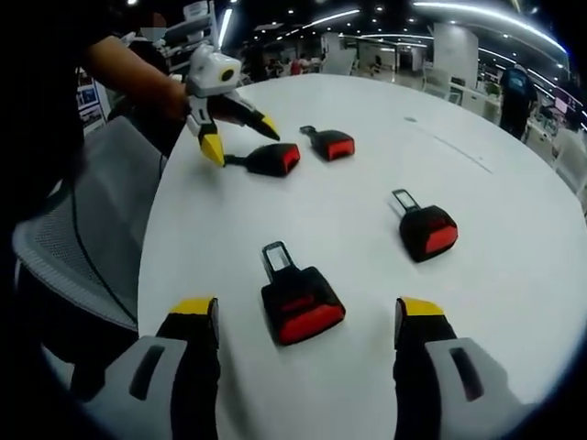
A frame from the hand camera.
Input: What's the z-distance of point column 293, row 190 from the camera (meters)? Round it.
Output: 0.25 m
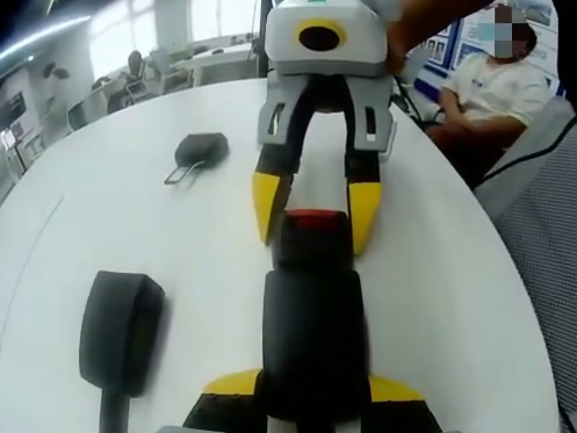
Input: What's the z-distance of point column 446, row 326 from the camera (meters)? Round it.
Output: 0.12 m
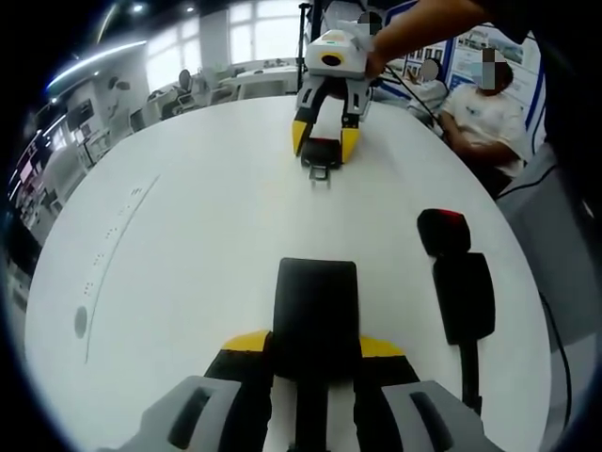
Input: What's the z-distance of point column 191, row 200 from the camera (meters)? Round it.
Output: 0.20 m
